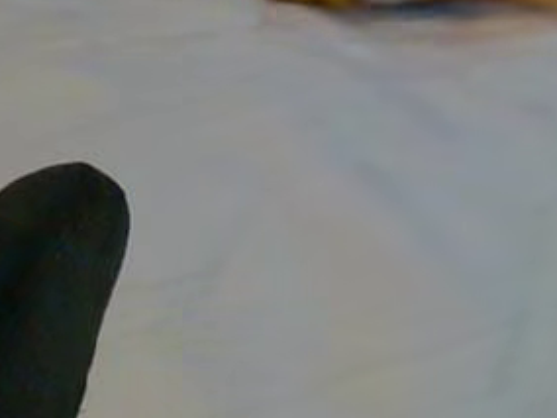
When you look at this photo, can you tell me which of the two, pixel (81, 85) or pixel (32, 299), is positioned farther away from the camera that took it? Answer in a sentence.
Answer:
Of pixel (81, 85) and pixel (32, 299), the one with the larger depth is pixel (81, 85).
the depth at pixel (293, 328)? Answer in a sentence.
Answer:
The distance between the camera and pixel (293, 328) comes out to 31.3 cm.
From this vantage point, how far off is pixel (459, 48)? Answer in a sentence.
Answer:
The picture puts pixel (459, 48) at a depth of 41.8 cm.
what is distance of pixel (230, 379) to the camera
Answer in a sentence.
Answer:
The scene depth at pixel (230, 379) is 30.2 cm.
